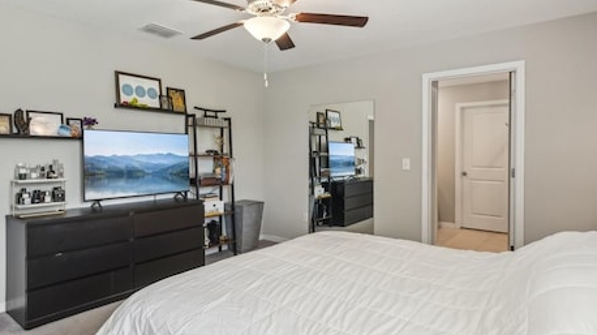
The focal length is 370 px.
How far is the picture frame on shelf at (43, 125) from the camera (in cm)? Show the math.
Opposite edges: (27, 123), (63, 123)
Real size ~ 31.0 cm
Apparent size = 63 - 27 = 36 px
Distance = focal length * real size / apparent size = 370 * 31.0 / 36 = 318.6 cm
